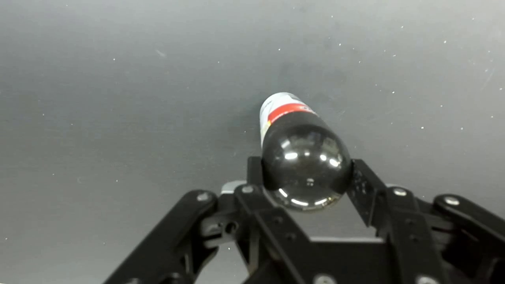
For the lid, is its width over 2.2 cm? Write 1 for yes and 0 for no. 1
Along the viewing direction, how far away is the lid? 15.0 cm
